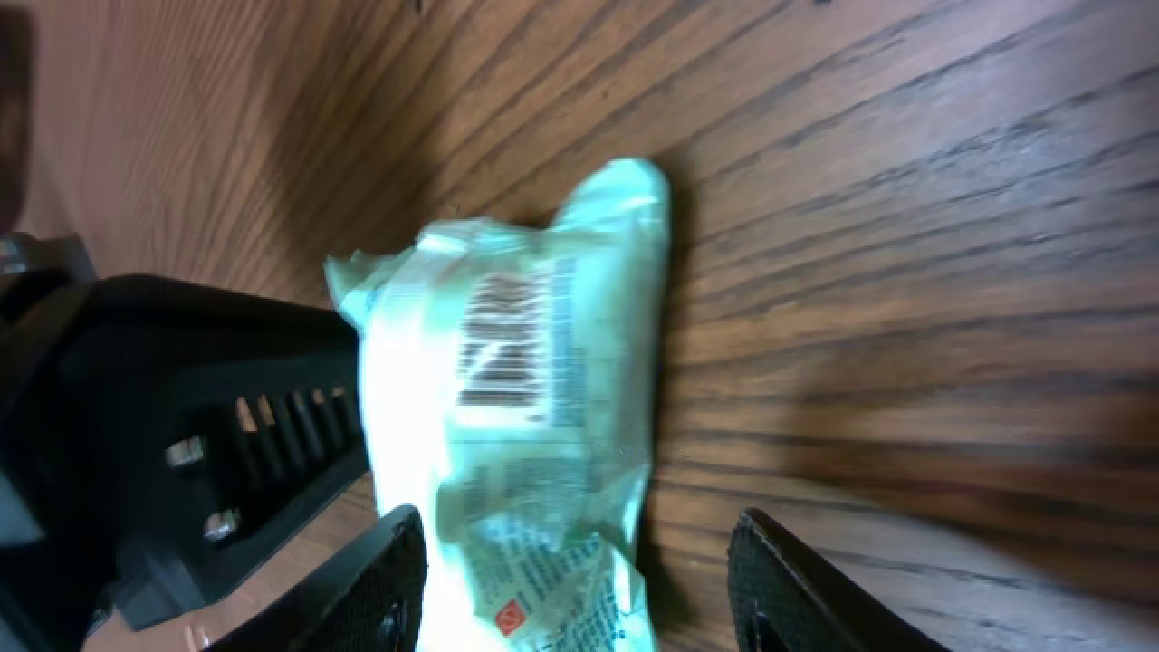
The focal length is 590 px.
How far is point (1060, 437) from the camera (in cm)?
7.5
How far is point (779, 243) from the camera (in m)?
0.093
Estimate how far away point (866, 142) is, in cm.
8.0
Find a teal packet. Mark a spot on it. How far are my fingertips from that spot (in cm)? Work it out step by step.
Where the fingertips would meet: at (572, 538), depth ~ 9.5 cm
Teal packet: at (504, 317), depth ~ 10.0 cm
Forward = object depth - fingertip depth = 10.0 - 9.5 = 0.5 cm
Right of the fingertips ~ -1.2 cm
Down from the fingertips ~ -3.6 cm
Distance = sqrt(forward**2 + right**2 + down**2) = sqrt(0.5**2 + (-1.2)**2 + (-3.6)**2) = 3.8 cm
